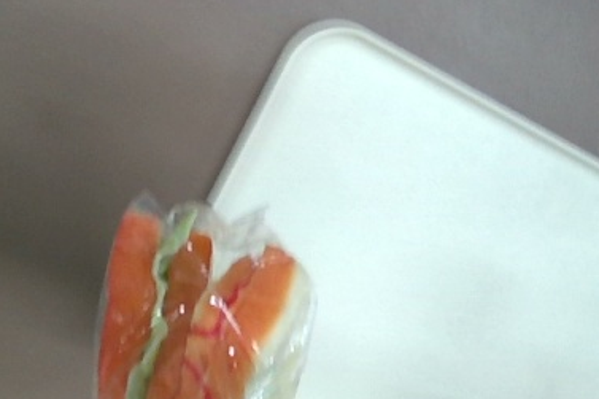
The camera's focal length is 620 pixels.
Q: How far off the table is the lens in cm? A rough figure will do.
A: 39 cm.
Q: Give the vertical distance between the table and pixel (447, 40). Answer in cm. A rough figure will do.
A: 0 cm.
